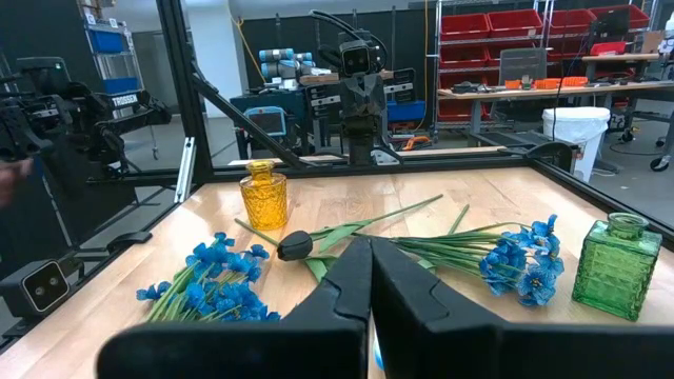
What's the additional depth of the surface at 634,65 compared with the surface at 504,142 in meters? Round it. 1.2 meters
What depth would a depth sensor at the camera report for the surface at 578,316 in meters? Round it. 0.3 meters
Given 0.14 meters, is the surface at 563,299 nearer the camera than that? no
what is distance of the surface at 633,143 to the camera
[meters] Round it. 3.6 meters
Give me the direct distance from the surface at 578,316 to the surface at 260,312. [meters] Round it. 0.3 meters
